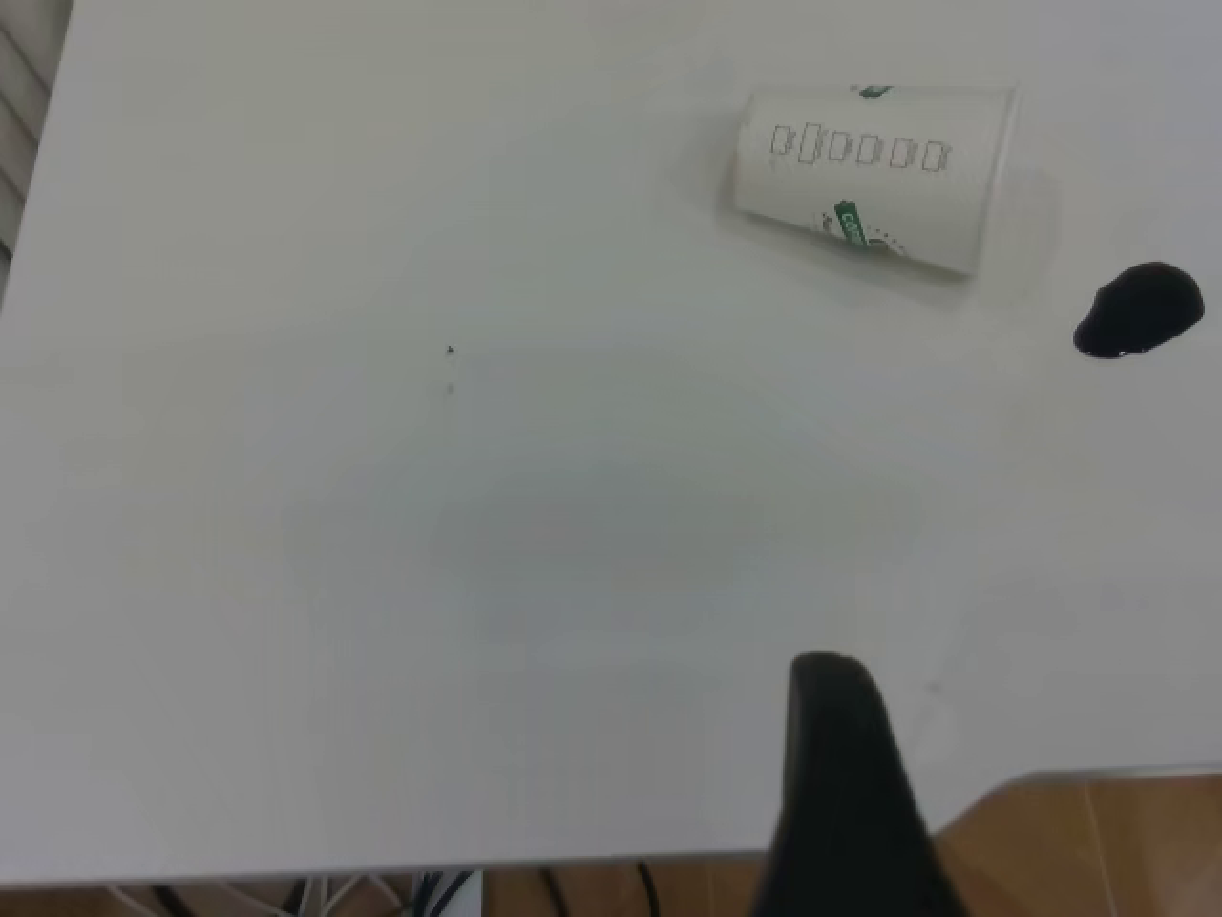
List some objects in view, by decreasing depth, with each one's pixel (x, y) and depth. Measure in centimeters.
1. black liquid spill: [1146, 306]; 54.6 cm
2. white paper cup: [913, 172]; 50.4 cm

